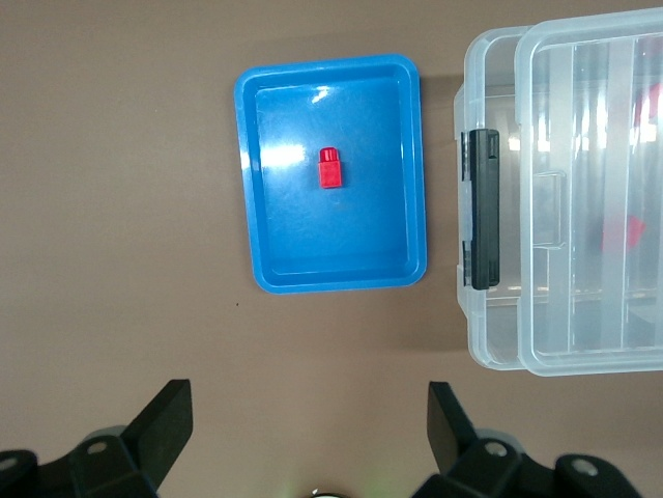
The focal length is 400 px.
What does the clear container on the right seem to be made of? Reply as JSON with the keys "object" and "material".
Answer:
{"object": "clear container", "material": "plastic"}
which one is more distant the point at [319, 361] or the black latch bar at [482, 208]
Answer:
The point at [319, 361]
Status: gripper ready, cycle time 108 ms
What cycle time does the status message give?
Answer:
108 ms
distance camera the blue tray at [254, 175]
Answer:
23.8in
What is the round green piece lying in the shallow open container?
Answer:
The piece lying there is red and blocky, not round and green.
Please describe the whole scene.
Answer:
A shallow blue tray holding a small red piece sits on a plain tan surface. To its right is a see-through container with a black latch and some reddish things visible inside. Two black gripper fingers reach in from the bottom edge.
